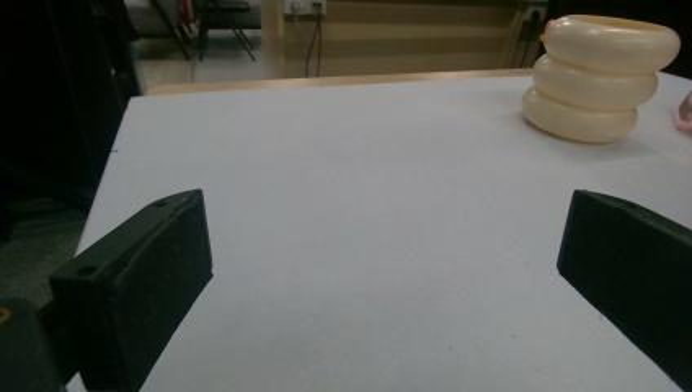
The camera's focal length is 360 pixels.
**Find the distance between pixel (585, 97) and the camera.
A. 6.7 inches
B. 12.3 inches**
B

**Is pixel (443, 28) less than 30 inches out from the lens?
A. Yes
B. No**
B

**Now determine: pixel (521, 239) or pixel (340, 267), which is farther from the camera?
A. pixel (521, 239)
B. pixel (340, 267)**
A

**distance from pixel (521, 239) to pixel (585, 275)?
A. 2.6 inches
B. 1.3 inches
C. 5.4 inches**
C

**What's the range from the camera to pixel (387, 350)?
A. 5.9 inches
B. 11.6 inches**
A

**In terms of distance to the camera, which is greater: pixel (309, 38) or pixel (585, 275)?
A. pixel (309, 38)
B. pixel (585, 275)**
A

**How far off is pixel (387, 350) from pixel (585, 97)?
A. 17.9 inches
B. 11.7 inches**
B

